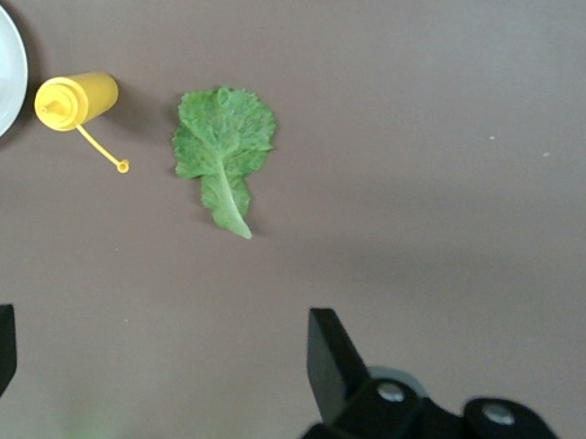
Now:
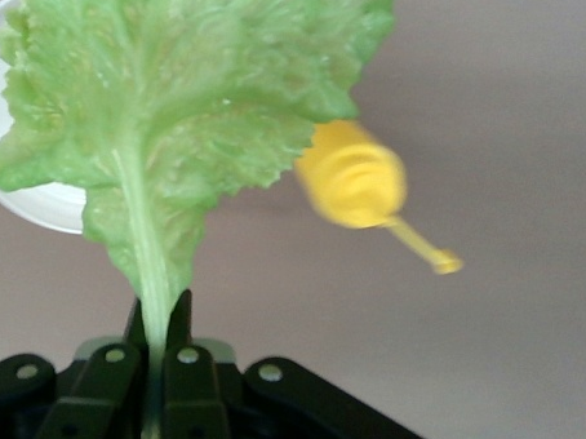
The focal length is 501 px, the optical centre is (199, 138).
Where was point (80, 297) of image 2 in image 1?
out of view
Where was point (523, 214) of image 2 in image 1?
[283, 177]
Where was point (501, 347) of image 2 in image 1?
[278, 291]
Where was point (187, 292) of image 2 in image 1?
on the gripper
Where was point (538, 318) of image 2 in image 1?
[305, 267]
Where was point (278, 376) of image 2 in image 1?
on the gripper
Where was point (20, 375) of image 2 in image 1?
on the gripper
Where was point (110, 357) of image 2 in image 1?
on the gripper
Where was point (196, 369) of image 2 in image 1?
on the gripper
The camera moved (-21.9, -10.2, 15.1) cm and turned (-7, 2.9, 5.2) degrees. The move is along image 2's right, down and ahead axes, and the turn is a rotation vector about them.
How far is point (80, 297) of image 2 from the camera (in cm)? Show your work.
Match in image 1: out of view, so can't triangulate
Depth ≈ 45.9 cm
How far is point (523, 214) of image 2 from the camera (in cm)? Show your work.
Match in image 1: (283, 177)
Lens distortion: small
Corrected for the turn = (283, 177) rotated by (7, -2.9, -5.2) degrees = (257, 109)
Shift in x = 257 − 523 = -266 px
Pixels from centre = 257 − 199 = 58 px
Depth = (focal length × move right − pixels from centre × move ahead) ÷ shift = (501 × (-21.9) − 58 × 15.1) ÷ (-266) = (-10971.9 − 875.8) ÷ (-266) = -11847.7 ÷ (-266) = 44.5 cm
